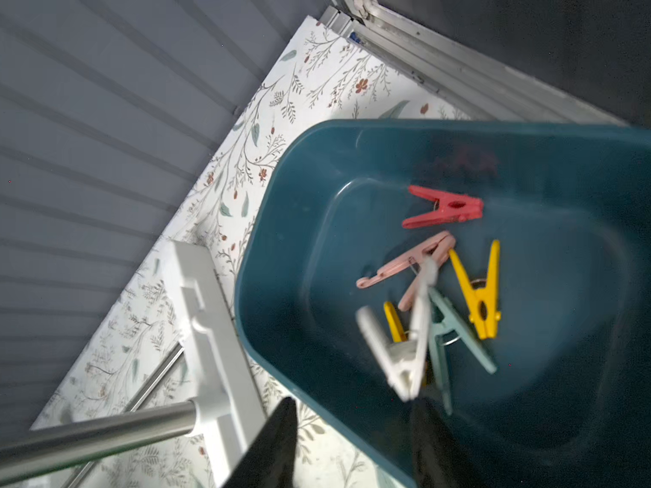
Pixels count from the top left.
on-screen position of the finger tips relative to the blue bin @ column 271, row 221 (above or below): Below.
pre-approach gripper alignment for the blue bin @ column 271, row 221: 2.8 in to the left and 0.2 in up.
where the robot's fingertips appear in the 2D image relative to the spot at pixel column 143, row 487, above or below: Above.
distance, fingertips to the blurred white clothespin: 3.0 in.
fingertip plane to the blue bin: 6.0 in.
